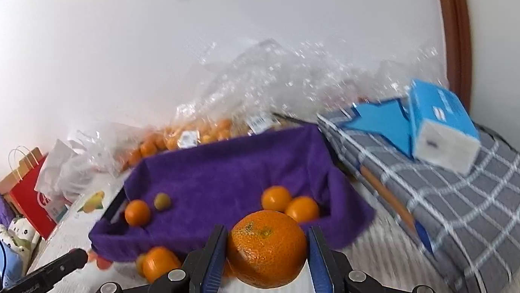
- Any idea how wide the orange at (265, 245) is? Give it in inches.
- 1.5 inches.
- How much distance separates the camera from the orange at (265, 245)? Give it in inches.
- 4.0 inches.
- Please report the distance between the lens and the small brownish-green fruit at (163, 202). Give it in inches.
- 12.2 inches.
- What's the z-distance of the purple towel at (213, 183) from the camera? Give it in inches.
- 13.7 inches.
